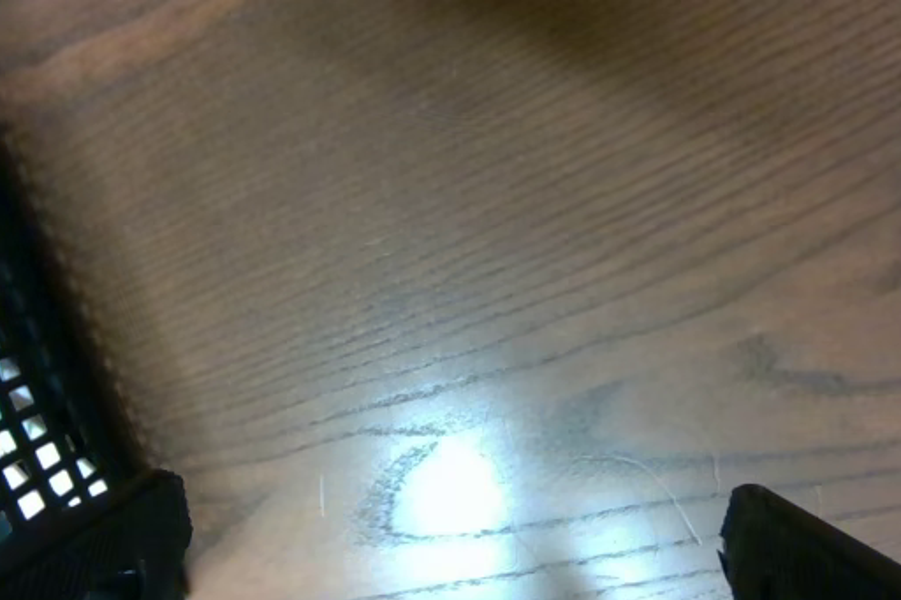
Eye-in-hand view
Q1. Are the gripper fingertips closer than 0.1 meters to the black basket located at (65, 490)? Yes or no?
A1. no

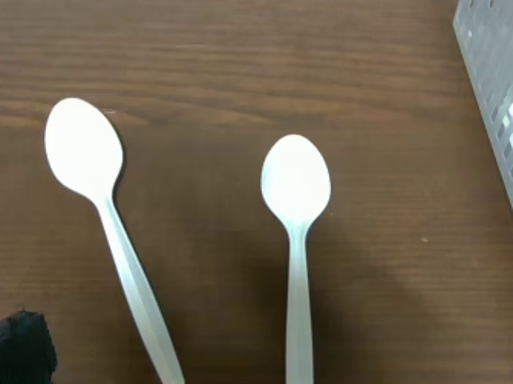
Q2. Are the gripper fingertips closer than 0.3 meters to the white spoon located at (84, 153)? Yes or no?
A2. yes

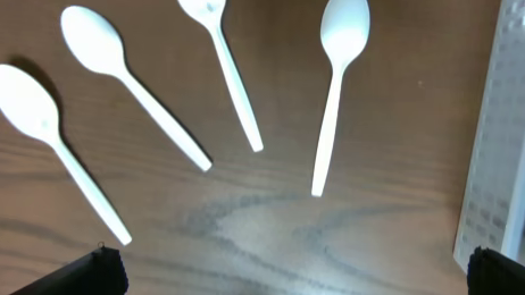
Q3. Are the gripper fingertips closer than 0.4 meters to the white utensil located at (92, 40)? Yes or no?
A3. yes

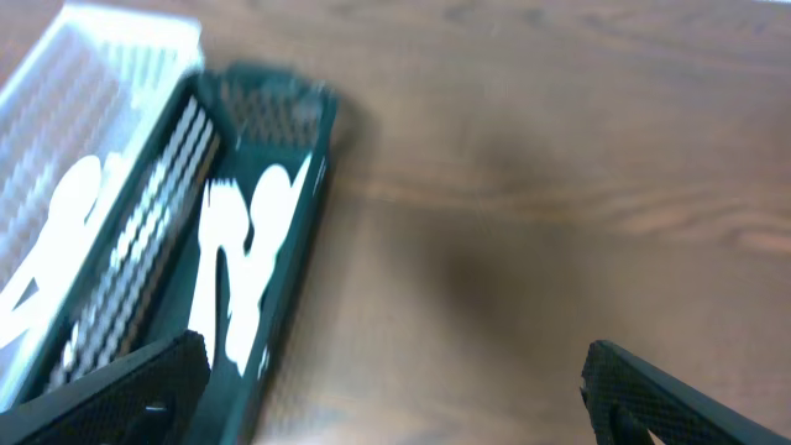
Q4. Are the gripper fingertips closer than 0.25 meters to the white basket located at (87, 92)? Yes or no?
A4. no

